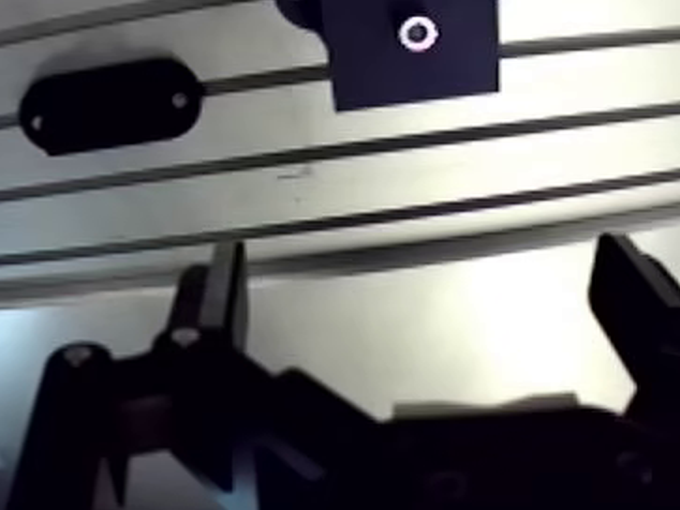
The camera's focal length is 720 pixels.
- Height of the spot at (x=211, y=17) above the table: 0 cm.
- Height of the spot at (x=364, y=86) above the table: 7 cm.
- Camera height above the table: 34 cm.
